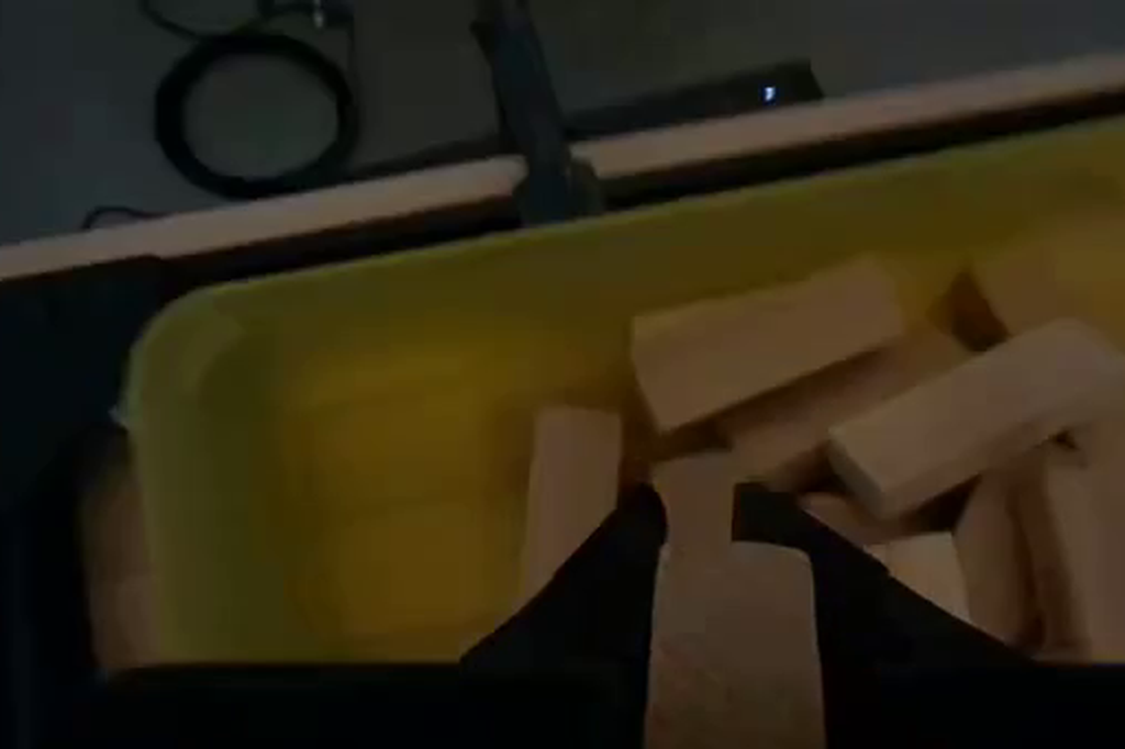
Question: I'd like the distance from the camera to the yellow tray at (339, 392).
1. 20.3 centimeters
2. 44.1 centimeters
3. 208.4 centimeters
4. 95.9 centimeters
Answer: 1

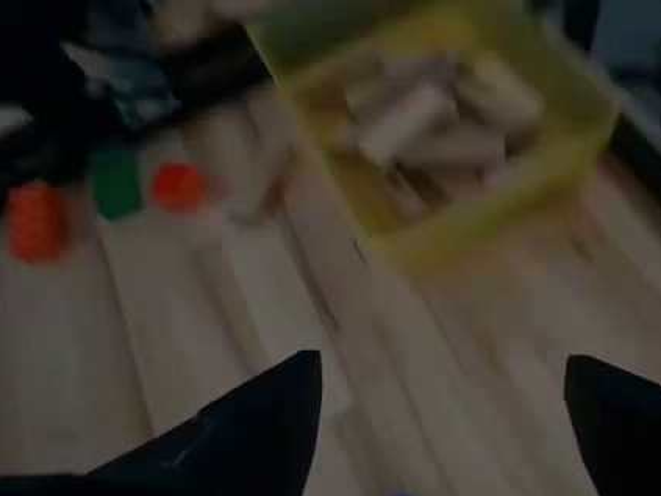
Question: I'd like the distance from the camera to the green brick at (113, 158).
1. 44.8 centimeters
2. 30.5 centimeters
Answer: 1

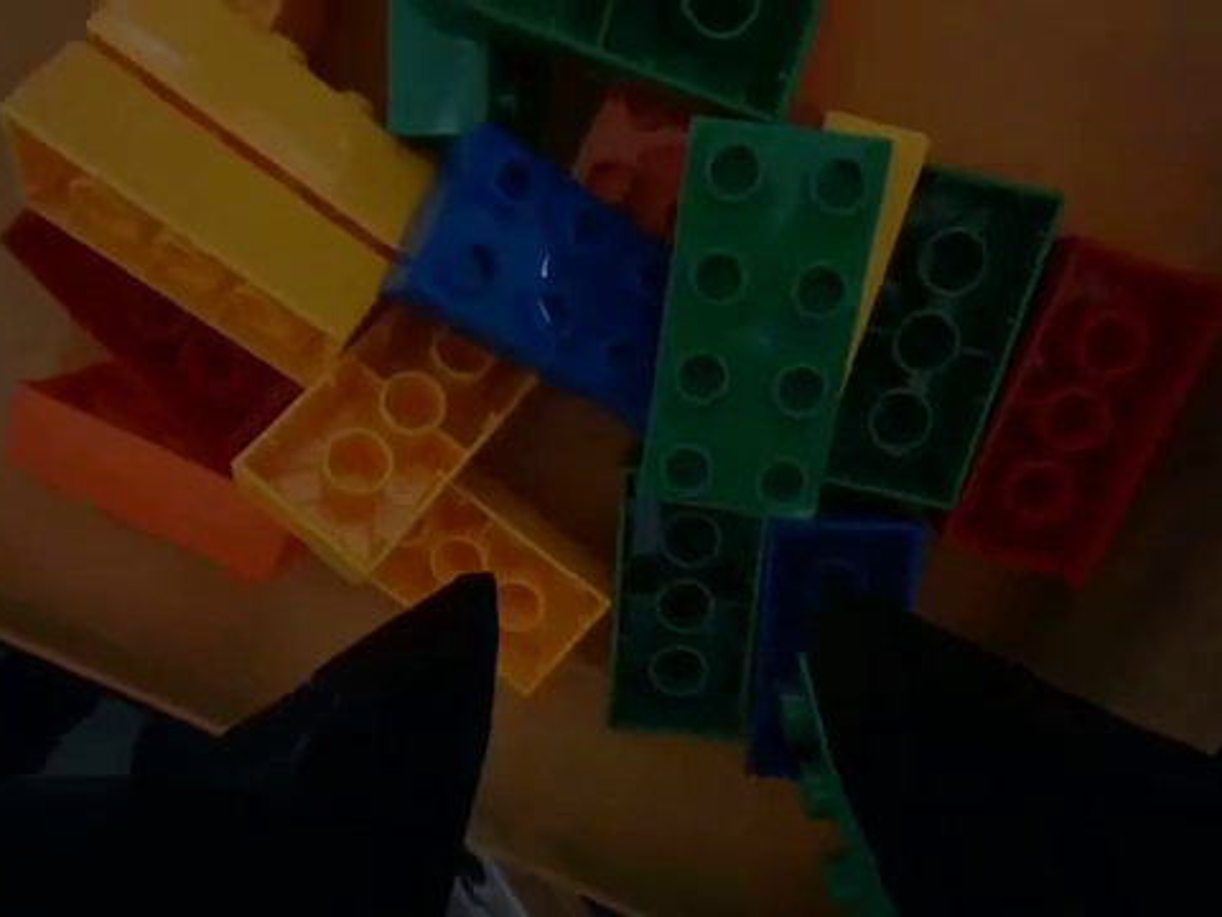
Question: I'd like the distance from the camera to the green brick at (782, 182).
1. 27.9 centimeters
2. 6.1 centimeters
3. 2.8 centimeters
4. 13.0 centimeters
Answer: 4

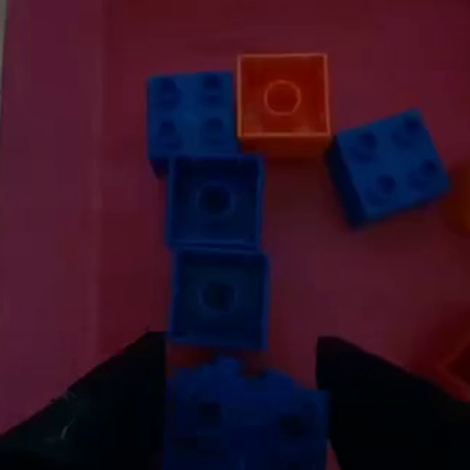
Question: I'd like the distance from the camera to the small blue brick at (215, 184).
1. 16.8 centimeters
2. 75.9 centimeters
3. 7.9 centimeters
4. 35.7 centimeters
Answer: 1

